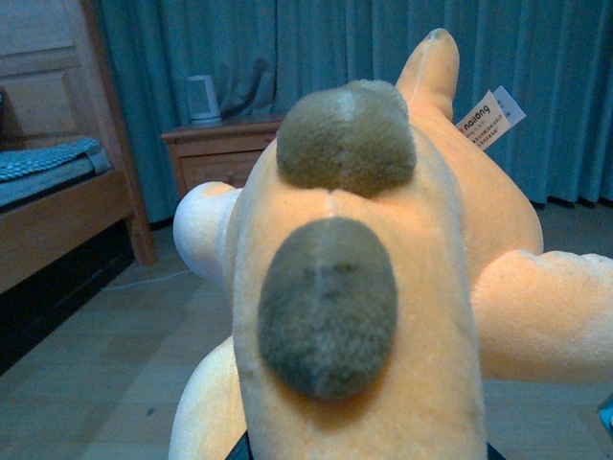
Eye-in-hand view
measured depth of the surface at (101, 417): 79.0 centimetres
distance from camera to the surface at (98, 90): 113.8 centimetres
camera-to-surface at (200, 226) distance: 14.7 centimetres
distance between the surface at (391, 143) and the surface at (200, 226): 9.8 centimetres
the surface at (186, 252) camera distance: 15.2 centimetres
